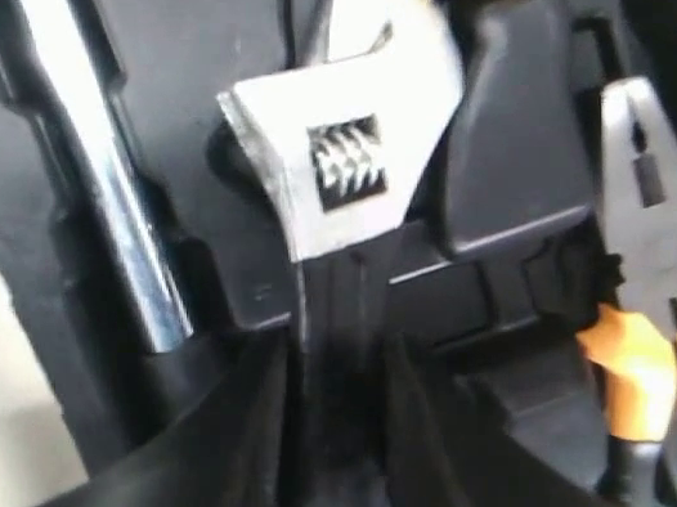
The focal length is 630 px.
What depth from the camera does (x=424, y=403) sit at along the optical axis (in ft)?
0.288

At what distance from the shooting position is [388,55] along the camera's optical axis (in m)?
0.109

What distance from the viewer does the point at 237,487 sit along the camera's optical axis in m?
0.069

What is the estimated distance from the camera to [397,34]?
0.110 metres

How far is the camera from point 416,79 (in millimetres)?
111

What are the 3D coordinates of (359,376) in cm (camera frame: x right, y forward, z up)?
(0.3, 9.9, -1.9)

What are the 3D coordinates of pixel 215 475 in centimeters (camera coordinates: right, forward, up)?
(-1.3, 6.9, -2.4)

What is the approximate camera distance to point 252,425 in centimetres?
8.3

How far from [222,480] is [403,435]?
0.025m

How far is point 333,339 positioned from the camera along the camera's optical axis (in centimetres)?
11.0

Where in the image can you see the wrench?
[336,160]

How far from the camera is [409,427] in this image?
85mm
